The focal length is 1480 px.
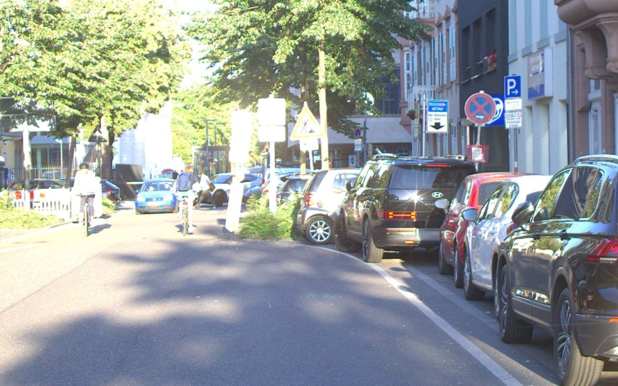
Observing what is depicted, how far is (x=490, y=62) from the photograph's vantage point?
45444 millimetres

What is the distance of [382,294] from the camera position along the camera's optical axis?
62.1ft

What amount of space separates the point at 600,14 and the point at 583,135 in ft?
22.8

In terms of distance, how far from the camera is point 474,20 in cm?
4816

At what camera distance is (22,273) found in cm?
2321

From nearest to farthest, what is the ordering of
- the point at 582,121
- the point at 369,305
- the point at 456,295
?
the point at 369,305 → the point at 456,295 → the point at 582,121

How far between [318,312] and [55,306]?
3125 millimetres

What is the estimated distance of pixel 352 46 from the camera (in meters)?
36.8

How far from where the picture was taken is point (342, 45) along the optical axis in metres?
35.3

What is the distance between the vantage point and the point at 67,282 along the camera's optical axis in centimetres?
2089

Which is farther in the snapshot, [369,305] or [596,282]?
[369,305]

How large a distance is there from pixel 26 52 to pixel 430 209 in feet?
73.1

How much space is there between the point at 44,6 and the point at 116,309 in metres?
27.3

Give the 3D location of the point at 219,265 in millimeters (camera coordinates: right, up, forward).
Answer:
(-1503, -1201, 24748)

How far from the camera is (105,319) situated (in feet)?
50.9

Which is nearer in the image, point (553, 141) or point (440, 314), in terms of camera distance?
point (440, 314)

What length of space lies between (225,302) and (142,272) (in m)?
5.10

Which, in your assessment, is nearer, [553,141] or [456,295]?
[456,295]

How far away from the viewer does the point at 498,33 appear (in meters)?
43.0

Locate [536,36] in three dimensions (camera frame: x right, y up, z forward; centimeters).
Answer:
(579, 397, 3803)

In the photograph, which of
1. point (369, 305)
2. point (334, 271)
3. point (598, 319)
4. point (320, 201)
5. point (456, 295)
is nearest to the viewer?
point (598, 319)

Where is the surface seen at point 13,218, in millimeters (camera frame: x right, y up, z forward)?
(-8614, -758, 43113)

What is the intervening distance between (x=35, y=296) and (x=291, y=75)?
26245mm
